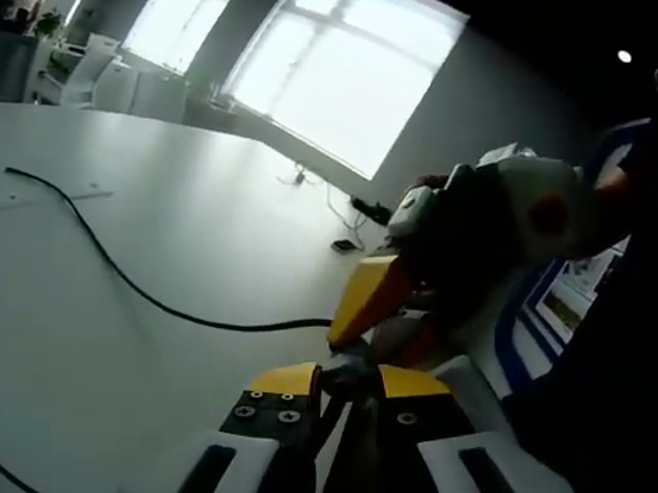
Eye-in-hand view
Determine whether the gland at x=349, y=374 is positioned farther from the camera than the spot at x=463, y=80. Format: JSON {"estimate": false}
Of the spot at x=323, y=300 and the spot at x=400, y=303, which has the smaller depth? Format: JSON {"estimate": "spot at x=400, y=303"}
I'd like the distance from the camera to the spot at x=382, y=88. Answer in millimetres. Format: JSON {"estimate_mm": 2286}
Looking at this photo, is the spot at x=126, y=217 or the spot at x=305, y=246 farther from where the picture was taken? Format: JSON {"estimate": "spot at x=305, y=246"}
